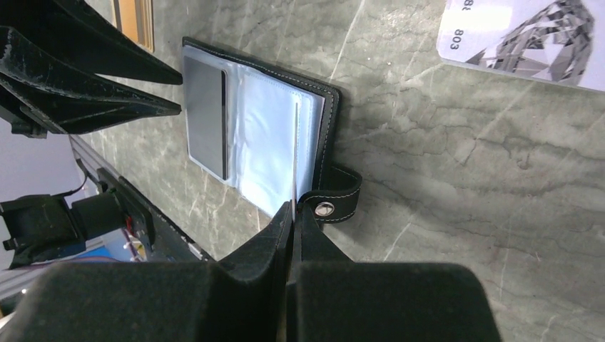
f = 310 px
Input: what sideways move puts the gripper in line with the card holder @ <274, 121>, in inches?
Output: left 0.6in
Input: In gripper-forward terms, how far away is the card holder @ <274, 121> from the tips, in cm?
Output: ~6.0cm
